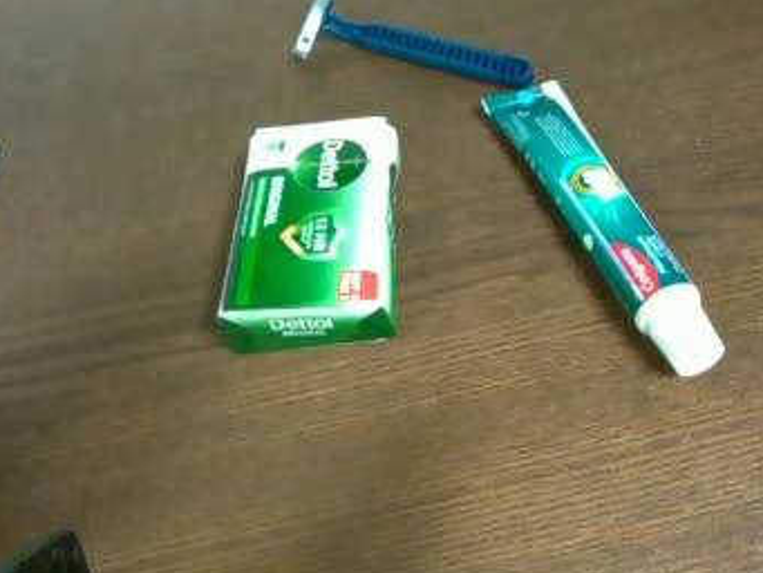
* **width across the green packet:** 2.2 inches
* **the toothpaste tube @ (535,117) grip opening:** 0.9 inches
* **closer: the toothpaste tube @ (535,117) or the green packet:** the green packet
